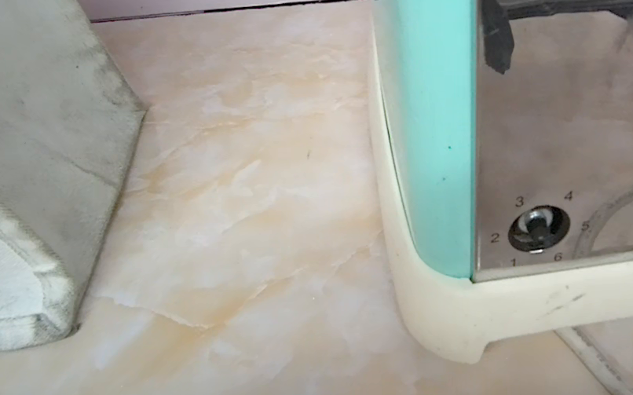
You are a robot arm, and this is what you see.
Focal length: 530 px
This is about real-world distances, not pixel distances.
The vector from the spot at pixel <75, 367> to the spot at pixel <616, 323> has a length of 21.4 cm.
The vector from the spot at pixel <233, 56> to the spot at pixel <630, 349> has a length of 30.5 cm.
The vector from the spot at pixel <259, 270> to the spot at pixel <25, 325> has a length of 8.7 cm.
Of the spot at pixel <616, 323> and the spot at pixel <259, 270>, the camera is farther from the spot at pixel <259, 270>.
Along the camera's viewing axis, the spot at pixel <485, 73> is 13.1 cm out.
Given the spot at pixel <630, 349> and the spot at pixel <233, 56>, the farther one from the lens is the spot at pixel <233, 56>.
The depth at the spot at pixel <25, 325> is 24.4 cm.
